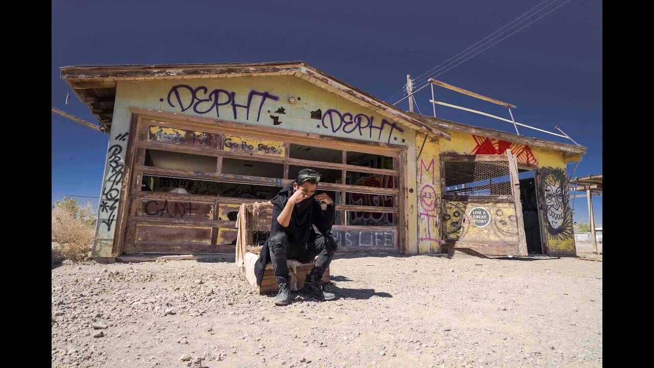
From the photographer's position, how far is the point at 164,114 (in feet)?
20.4

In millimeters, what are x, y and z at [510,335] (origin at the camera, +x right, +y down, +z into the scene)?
(1359, 1124, 2328)

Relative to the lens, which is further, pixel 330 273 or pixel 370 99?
pixel 370 99

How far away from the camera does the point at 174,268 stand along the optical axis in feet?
16.1

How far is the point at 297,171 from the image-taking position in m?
12.0

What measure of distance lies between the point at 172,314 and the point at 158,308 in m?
0.22

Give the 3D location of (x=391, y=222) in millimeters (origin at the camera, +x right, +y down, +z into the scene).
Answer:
(2251, 1325, 10930)

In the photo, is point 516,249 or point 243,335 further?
point 516,249

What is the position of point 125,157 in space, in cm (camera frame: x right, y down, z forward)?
(-378, -50, 589)

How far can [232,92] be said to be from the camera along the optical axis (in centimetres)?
687

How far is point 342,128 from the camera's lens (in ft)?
25.7

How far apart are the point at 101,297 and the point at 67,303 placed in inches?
12.2

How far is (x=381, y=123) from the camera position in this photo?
8273mm

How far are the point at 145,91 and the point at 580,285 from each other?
805 centimetres

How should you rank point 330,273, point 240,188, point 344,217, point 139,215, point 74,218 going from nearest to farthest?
point 330,273 < point 139,215 < point 344,217 < point 74,218 < point 240,188

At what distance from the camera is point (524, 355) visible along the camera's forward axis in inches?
77.8

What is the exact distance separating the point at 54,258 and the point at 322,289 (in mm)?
5016

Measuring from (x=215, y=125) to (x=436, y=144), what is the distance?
594cm

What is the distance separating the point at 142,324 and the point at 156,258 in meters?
3.67

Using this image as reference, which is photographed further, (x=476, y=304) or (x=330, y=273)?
(x=330, y=273)

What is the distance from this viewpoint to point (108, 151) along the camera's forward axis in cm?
586

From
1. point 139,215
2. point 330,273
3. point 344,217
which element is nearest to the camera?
point 330,273

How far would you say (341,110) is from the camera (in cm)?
792
